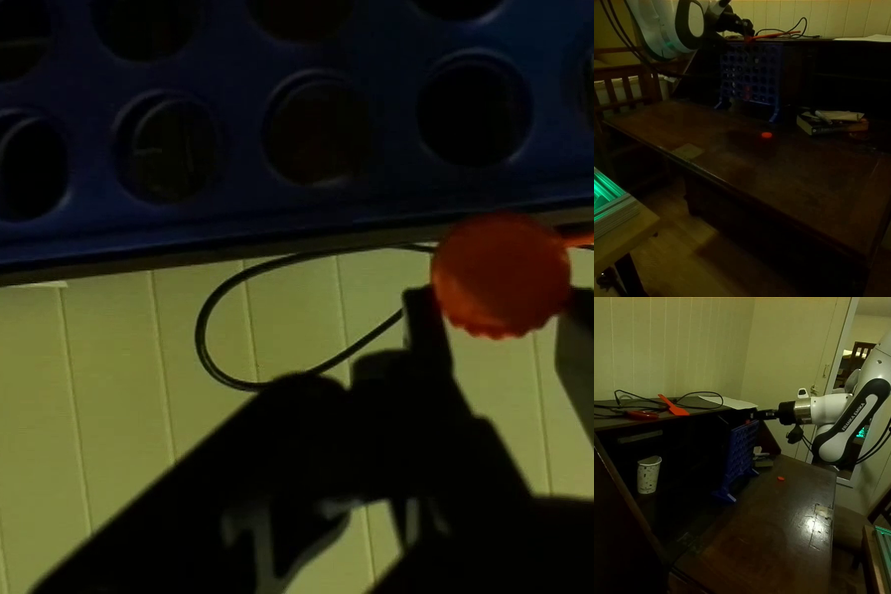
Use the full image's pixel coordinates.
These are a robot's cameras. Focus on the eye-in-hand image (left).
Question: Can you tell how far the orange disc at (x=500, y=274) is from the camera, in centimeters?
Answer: about 15.9 cm

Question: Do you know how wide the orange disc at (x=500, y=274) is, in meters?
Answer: about 0.030 m

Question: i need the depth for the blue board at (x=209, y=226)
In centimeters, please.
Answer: about 16.3 cm

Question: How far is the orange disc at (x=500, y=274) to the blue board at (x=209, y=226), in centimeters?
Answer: about 6.6 cm

